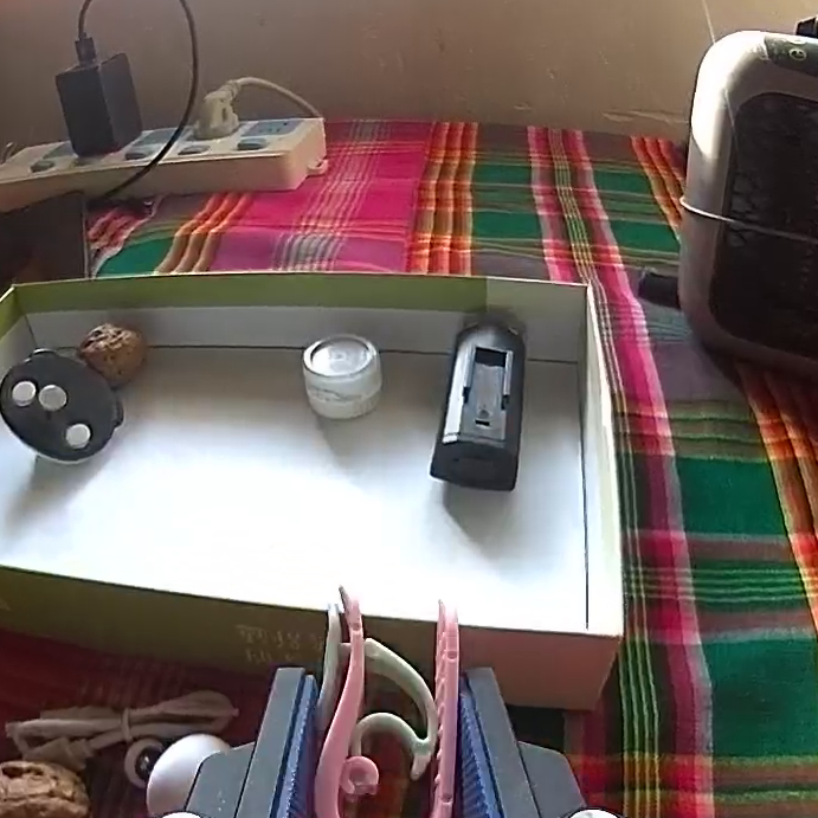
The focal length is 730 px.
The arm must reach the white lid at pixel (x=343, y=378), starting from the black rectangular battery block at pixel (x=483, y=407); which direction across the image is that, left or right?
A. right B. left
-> B
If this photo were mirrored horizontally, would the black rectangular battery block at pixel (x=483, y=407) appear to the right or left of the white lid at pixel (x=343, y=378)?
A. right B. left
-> B
